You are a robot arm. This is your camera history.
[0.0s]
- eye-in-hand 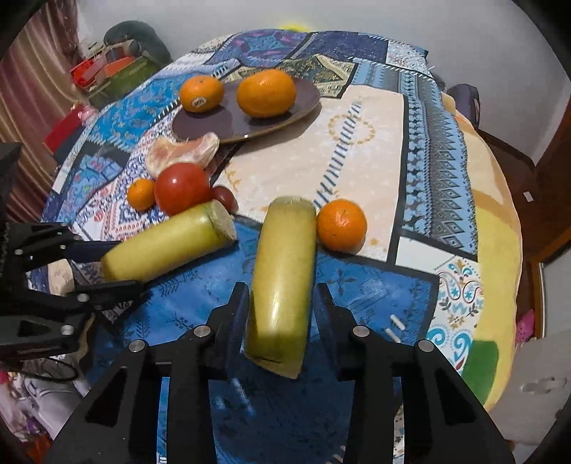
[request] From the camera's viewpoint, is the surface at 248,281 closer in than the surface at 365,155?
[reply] yes
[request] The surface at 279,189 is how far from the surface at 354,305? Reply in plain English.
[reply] They're about 11.2 centimetres apart.
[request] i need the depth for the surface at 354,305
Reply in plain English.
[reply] The depth is 13.7 centimetres.
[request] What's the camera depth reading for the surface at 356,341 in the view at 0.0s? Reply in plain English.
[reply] Roughly 7.0 centimetres.
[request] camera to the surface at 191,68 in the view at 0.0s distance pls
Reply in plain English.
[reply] 38.4 centimetres.
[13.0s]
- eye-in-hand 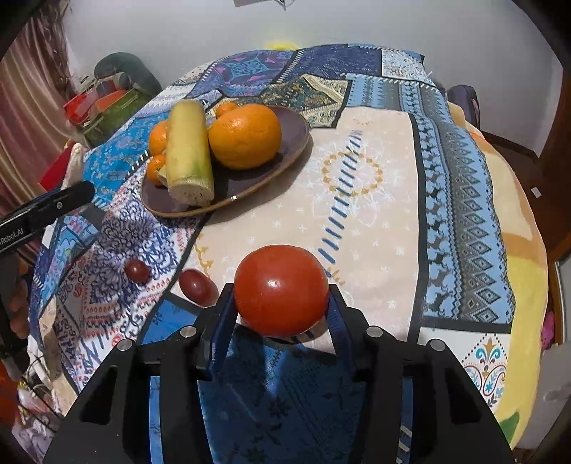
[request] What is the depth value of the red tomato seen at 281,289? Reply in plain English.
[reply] It's 9.5 centimetres away.
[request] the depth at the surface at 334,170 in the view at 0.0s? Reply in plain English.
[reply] About 19.0 centimetres from the camera.
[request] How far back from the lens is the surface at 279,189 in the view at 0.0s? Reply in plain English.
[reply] 18.6 centimetres.
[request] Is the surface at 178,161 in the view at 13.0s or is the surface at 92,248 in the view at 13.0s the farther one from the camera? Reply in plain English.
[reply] The surface at 92,248 in the view at 13.0s is further away.
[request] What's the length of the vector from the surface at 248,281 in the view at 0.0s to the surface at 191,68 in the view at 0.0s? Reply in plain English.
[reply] 53.0 centimetres or so.
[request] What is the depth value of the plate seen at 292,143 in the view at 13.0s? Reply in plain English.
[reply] Estimated at 19.1 centimetres.
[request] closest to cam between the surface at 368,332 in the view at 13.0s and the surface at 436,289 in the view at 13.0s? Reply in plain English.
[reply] The surface at 368,332 in the view at 13.0s, it seems.
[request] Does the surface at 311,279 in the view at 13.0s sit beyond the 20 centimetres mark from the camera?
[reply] no
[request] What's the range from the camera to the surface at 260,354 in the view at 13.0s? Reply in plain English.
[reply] It's about 11.7 centimetres away.
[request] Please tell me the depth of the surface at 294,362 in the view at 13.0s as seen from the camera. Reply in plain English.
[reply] Around 11.2 centimetres.
